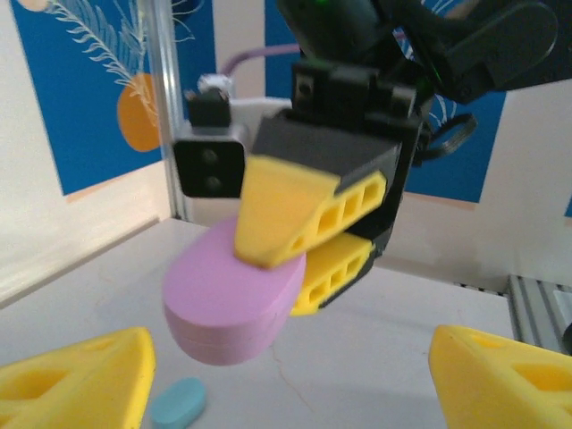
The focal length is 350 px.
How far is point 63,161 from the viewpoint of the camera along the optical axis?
596 mm

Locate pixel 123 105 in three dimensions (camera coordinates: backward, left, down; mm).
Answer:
(-691, 322, -214)

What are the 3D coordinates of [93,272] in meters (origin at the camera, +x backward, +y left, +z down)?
(-0.620, 0.343, 0.103)

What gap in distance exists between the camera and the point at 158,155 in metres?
0.80

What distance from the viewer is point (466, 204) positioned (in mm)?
614

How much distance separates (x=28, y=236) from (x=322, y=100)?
598 mm

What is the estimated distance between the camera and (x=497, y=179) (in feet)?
1.90

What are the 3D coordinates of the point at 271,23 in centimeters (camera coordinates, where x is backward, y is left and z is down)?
(-63.8, 2.8, -34.8)

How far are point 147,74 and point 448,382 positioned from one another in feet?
2.62

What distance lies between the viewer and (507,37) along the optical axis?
180mm

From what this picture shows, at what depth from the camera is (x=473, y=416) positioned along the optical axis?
7.2 centimetres

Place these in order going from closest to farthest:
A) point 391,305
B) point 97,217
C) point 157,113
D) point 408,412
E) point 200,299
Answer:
point 200,299
point 408,412
point 391,305
point 97,217
point 157,113

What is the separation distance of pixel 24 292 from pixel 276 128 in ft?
2.06

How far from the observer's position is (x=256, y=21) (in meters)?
0.65

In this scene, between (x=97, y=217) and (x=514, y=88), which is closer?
(x=514, y=88)

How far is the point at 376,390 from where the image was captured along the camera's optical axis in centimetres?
40.6

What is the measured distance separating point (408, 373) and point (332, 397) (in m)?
0.10

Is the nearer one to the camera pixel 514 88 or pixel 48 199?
pixel 514 88

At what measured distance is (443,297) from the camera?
0.57 metres

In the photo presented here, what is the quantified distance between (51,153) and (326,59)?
1.807ft

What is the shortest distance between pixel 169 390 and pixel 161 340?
105mm

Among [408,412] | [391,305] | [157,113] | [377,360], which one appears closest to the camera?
[408,412]

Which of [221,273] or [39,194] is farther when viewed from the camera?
[39,194]
